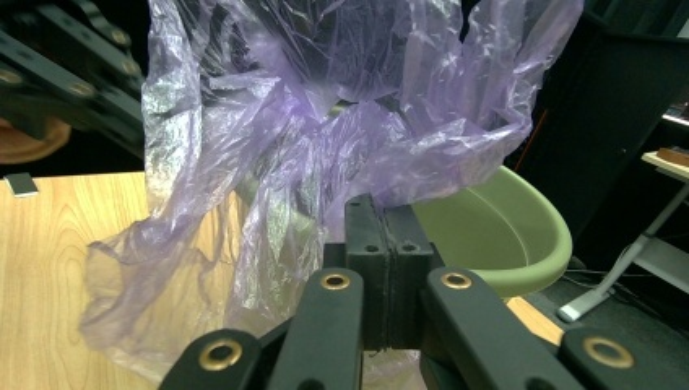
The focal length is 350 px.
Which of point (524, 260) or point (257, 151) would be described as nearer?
point (257, 151)

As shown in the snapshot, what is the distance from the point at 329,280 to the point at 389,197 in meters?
0.052

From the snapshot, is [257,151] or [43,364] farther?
[43,364]

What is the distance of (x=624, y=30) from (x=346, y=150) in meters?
2.115

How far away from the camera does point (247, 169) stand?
0.554 ft

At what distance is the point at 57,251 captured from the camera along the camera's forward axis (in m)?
0.350

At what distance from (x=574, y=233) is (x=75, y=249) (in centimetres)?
175.1

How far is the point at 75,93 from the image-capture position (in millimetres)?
139

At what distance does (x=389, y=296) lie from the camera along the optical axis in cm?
8.0

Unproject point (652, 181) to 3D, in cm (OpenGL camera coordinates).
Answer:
(128.3, 5.8, -145.7)

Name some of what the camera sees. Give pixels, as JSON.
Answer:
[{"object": "film", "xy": [325, 122]}]

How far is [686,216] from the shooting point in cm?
149.5

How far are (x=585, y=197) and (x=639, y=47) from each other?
630mm

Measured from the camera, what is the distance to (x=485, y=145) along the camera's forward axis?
11.0 centimetres

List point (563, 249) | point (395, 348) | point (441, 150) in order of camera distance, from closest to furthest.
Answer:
point (395, 348) → point (441, 150) → point (563, 249)

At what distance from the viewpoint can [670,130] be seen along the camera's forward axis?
4.506 ft

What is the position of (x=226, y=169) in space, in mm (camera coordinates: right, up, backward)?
(-55, 12, -166)

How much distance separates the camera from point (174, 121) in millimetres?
156
